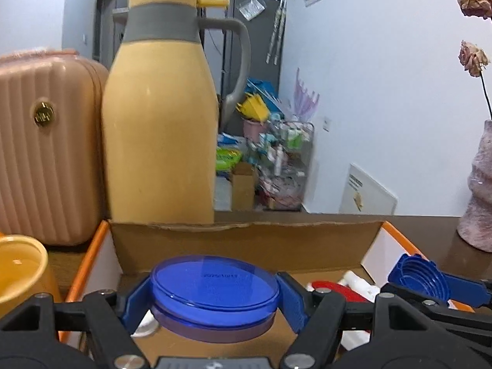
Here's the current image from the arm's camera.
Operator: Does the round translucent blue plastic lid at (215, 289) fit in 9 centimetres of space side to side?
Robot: Yep
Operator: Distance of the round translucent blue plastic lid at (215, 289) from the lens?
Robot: It's 5.1 inches away.
